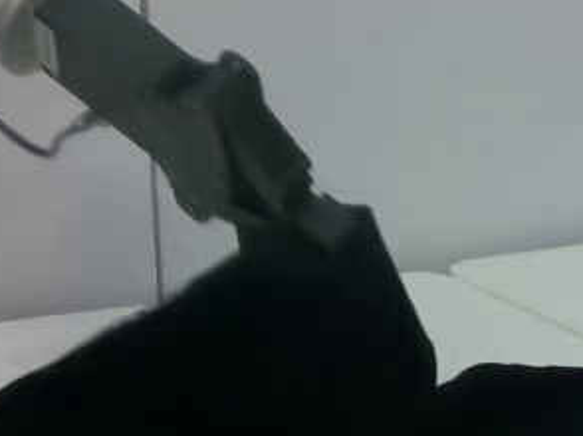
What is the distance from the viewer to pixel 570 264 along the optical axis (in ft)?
2.93

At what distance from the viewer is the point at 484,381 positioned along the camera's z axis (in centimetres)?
62.0

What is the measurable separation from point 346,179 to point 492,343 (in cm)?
20.6

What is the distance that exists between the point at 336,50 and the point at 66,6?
35.4 centimetres

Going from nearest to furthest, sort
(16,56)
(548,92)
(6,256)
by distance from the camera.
(16,56) < (6,256) < (548,92)

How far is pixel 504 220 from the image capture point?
36.68 inches

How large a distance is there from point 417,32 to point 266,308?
1.269 feet

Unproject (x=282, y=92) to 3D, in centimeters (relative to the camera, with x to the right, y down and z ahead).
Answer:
(-0.6, -8.7, 83.8)

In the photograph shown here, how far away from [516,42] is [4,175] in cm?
38.1

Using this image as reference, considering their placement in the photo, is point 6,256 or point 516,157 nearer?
point 6,256

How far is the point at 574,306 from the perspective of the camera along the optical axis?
788 mm

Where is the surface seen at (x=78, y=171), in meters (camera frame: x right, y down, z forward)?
(-0.136, -0.029, 0.797)

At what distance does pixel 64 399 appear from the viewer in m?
0.53

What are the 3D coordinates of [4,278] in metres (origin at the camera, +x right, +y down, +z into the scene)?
(-0.182, 0.040, 0.794)

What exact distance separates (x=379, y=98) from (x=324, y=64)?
0.165ft

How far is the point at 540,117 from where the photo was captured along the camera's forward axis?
36.27 inches

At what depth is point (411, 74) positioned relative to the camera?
872 mm

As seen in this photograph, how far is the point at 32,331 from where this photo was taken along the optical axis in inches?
29.87

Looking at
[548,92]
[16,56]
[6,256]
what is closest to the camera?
[16,56]

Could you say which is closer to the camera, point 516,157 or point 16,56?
point 16,56

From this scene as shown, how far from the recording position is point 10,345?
2.406 feet

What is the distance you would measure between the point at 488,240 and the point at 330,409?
0.41m
